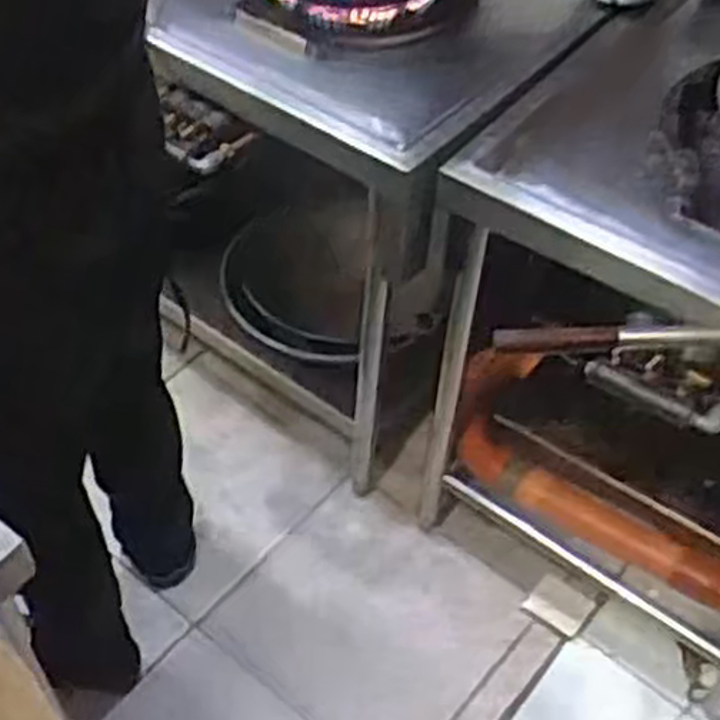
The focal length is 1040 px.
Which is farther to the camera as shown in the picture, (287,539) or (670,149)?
(287,539)

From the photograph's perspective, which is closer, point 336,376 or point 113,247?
point 113,247

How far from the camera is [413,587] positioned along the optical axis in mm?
1718

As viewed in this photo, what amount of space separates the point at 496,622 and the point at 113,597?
2.080ft

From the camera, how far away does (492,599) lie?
174.4cm

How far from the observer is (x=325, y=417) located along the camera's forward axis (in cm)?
160.8

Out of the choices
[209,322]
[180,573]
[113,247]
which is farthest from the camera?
[180,573]

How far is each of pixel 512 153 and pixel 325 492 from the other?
2.365 ft

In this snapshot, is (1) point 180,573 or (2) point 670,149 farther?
(1) point 180,573

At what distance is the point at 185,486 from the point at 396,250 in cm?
50.2

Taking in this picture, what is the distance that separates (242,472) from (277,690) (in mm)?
350

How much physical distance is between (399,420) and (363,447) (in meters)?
0.072

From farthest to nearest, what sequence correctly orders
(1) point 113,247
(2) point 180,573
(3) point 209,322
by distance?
(2) point 180,573 → (3) point 209,322 → (1) point 113,247

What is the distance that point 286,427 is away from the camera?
63.84 inches

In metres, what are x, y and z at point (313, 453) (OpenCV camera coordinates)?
(-0.074, 0.150, 1.657)

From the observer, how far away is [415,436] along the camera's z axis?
5.442ft

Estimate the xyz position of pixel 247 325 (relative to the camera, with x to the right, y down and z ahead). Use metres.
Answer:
(-0.158, -0.049, 1.464)

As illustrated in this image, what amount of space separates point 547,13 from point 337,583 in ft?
2.986

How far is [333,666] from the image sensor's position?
1652 millimetres

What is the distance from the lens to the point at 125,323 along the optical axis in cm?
140.4

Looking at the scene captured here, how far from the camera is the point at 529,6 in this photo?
1.293 meters

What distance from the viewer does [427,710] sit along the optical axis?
1.666m

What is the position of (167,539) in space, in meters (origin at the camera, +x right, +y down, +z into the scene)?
(-0.296, 0.277, 1.578)
